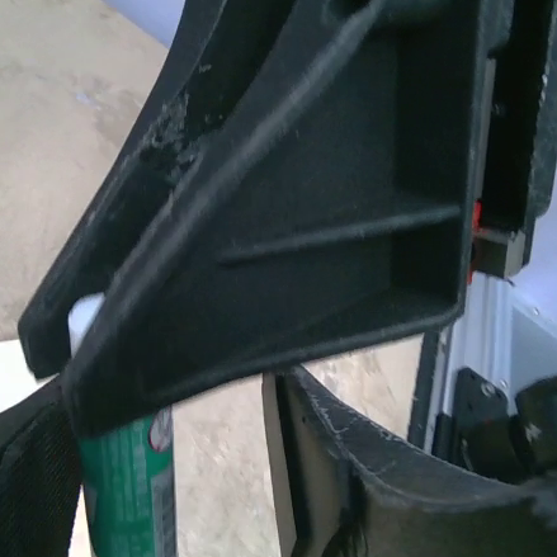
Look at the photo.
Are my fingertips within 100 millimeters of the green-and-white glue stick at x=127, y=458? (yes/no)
yes
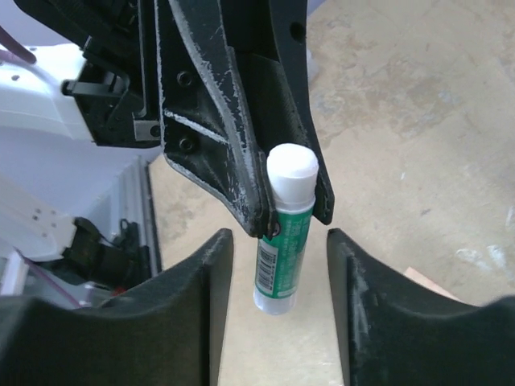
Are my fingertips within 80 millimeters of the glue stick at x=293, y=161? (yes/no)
yes
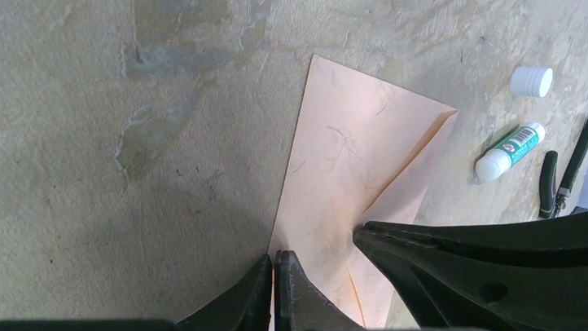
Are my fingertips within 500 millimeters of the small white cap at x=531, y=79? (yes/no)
yes
